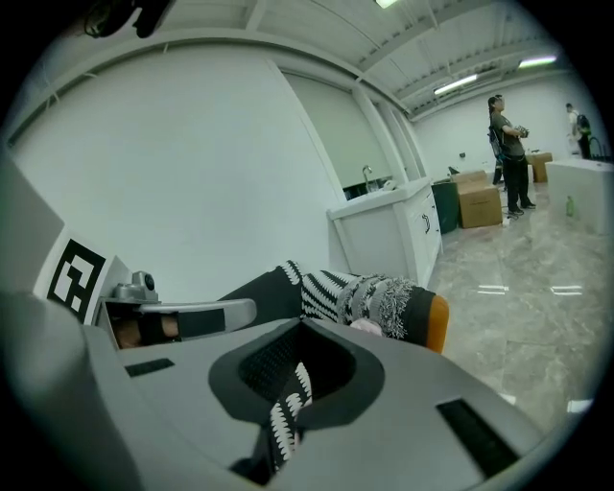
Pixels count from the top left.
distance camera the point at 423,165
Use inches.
94.7 inches

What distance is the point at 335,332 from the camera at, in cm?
8.5 centimeters

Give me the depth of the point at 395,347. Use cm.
6.1 centimeters

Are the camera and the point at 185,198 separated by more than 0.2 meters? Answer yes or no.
yes

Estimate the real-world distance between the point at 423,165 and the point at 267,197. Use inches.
141.6 inches

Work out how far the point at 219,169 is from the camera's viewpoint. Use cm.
59.0 centimeters

